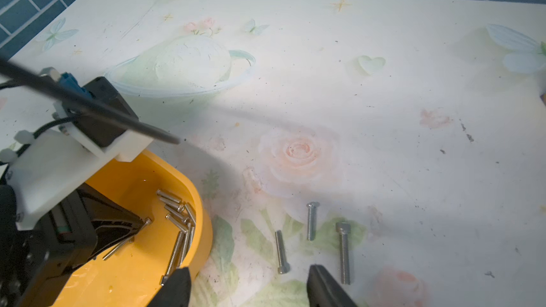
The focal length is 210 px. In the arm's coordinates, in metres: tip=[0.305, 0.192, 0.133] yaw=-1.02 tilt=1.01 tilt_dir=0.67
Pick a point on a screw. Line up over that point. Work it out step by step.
Screw: pixel (283, 266)
Spot straight below the gripper: (268, 283)
Error right in the picture ≈ 0.014 m
Error up in the picture ≈ 0.014 m
Picture right, in the arm's axes = (cos(yaw), sin(yaw)) = (cos(-1.02), sin(-1.02)) = (0.523, -0.852)
Picture up, in the arm's axes = (-sin(yaw), cos(yaw)) = (0.852, 0.523)
Move = error right × picture right + error up × picture up = 0.014 × (0.523, -0.852) + 0.014 × (0.852, 0.523) = (0.019, -0.005) m
Target = tip + move = (0.305, 0.192) + (0.019, -0.005) = (0.324, 0.187) m
Length of the move = √(0.019² + (-0.005)²) = 0.01965 m
Lined up already (within 0.02 m)? 0.01965 < 0.02, so yes
